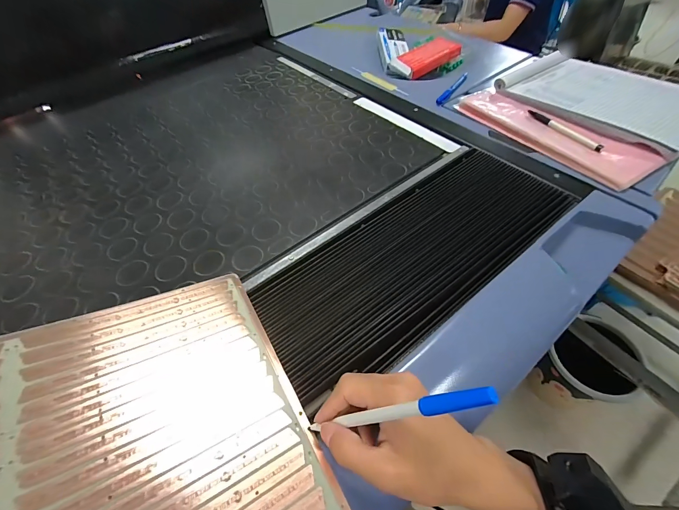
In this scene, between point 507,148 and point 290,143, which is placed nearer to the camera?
point 507,148

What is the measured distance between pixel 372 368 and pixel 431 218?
22.3 cm

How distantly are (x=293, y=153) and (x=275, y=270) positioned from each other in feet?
0.841

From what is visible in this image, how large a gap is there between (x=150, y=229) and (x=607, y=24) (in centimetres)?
250.3

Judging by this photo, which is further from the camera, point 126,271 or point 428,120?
point 428,120

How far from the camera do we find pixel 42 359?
27.5 centimetres

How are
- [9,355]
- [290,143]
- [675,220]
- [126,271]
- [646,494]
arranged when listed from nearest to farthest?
[9,355] → [126,271] → [290,143] → [675,220] → [646,494]

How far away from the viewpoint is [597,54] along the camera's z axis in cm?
178.1

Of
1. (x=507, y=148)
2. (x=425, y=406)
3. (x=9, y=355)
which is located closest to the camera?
(x=425, y=406)

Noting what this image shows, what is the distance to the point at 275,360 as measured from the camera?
31.3 cm

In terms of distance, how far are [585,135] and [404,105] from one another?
31.0 cm

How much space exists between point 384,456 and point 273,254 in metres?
0.268

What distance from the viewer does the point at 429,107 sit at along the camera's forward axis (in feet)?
1.954

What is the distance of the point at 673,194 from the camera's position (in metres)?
0.677

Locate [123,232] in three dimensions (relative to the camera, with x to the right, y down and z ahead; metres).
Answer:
(-0.329, -0.035, 0.463)

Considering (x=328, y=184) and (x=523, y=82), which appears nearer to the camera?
(x=328, y=184)

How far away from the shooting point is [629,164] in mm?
428

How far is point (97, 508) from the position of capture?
8.52 inches

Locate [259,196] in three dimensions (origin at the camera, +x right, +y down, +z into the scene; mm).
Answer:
(-127, -93, 482)

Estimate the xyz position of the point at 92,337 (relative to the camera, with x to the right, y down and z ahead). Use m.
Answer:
(-0.243, 0.081, 0.297)

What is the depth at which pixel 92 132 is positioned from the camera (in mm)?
671

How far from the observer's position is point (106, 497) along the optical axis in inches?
8.70

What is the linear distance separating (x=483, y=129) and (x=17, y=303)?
747 millimetres
